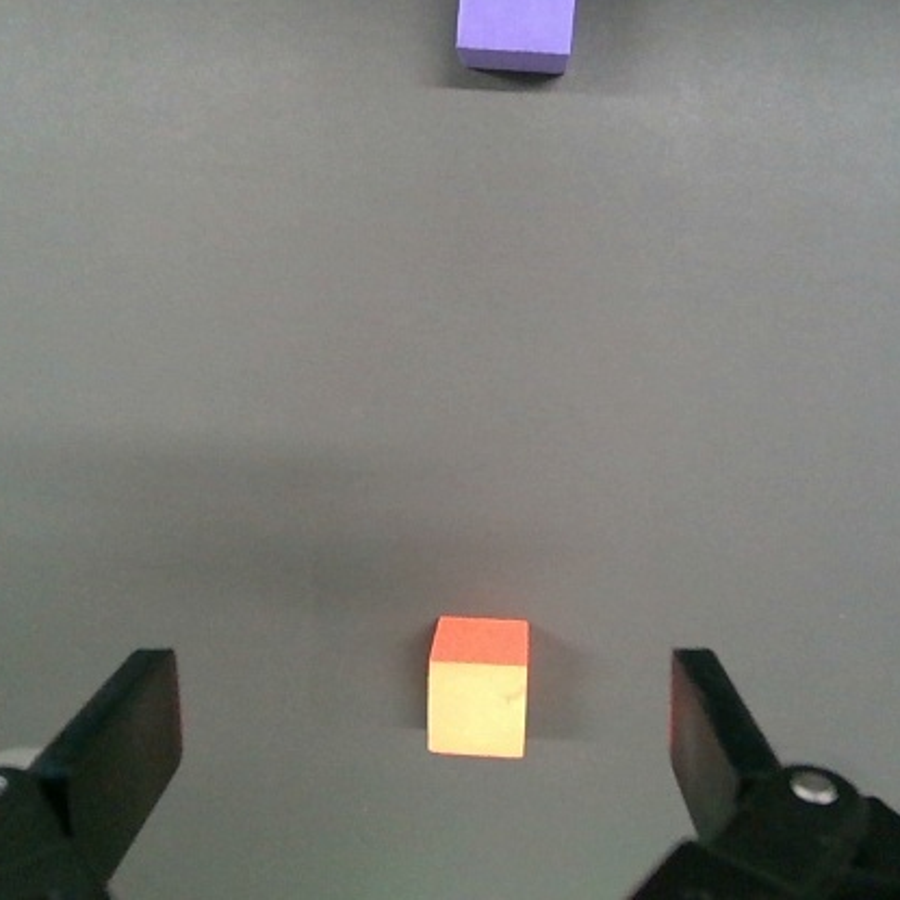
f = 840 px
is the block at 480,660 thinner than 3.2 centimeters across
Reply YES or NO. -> NO
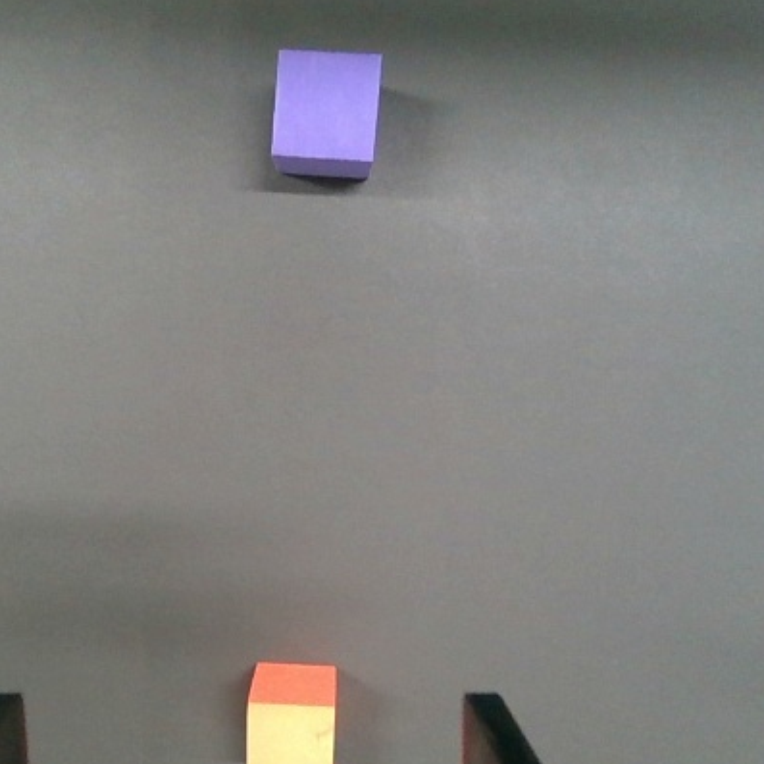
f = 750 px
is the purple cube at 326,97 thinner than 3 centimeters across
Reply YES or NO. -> NO
